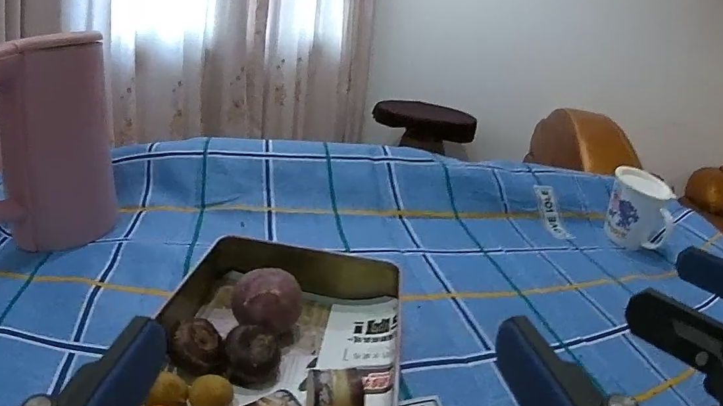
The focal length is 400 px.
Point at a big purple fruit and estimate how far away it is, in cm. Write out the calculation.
Pixel: (268, 295)
Edge pixels: (233, 284), (300, 314)
Span in pixels = √((300 - 233)² + (314 - 284)²) = 73 px
Physical span ≈ 5.1 cm
Distance from the camera = focal length × physical span / span in pixels = 400 × 5.1 / 73 = 27.9 cm
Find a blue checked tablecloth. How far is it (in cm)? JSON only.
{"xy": [472, 255], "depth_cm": 41.9}
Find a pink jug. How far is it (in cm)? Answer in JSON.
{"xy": [41, 141], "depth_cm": 30.8}
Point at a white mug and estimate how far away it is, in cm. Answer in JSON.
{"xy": [635, 207], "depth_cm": 43.8}
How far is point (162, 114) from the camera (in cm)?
123.0
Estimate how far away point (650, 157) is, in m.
2.07
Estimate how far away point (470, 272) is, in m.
0.39
